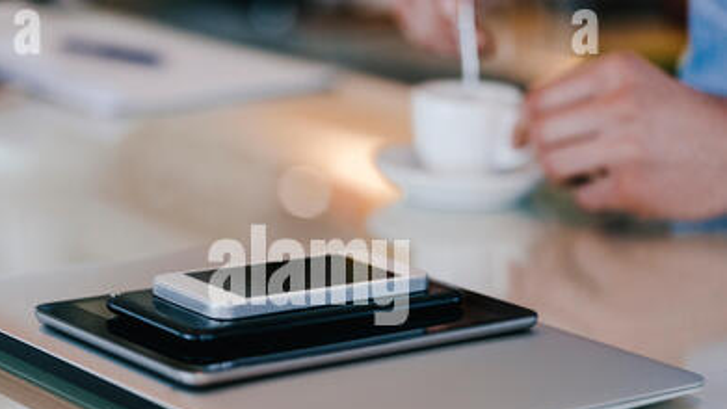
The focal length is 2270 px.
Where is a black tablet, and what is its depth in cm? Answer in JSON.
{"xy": [274, 346], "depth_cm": 107.4}
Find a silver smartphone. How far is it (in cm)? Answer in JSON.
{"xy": [287, 285], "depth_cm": 112.4}
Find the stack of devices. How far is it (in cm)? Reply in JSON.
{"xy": [298, 339], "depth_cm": 108.7}
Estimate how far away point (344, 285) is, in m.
1.128
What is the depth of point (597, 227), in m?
1.534
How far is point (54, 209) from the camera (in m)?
1.533
